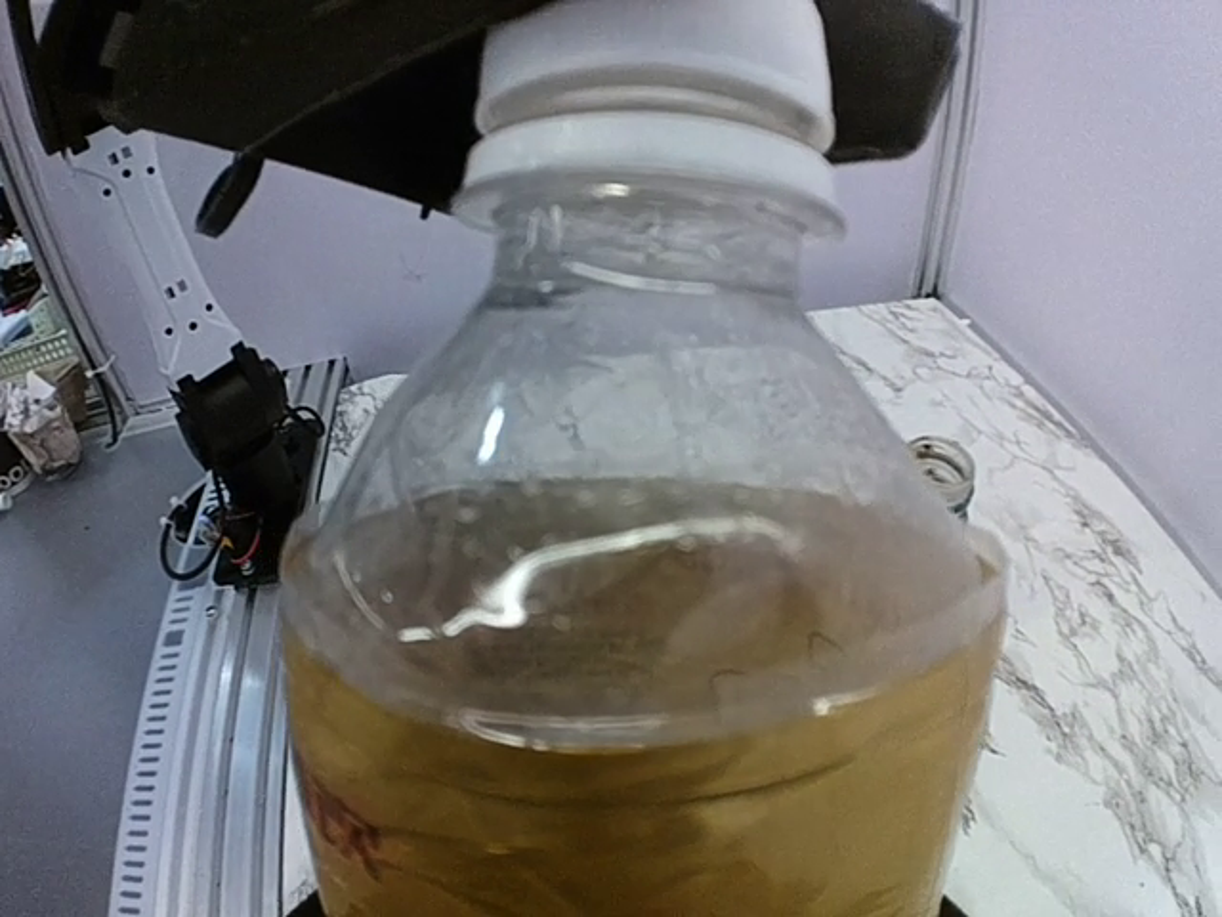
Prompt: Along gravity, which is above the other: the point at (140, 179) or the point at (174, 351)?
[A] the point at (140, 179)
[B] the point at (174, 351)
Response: A

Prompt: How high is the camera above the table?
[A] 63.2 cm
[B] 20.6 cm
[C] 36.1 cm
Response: C

